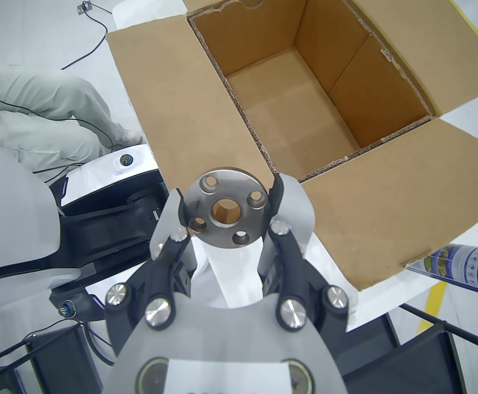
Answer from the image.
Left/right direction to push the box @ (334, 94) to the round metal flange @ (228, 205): left.
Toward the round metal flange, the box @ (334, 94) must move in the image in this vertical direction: down.
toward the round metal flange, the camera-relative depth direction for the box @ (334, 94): closer
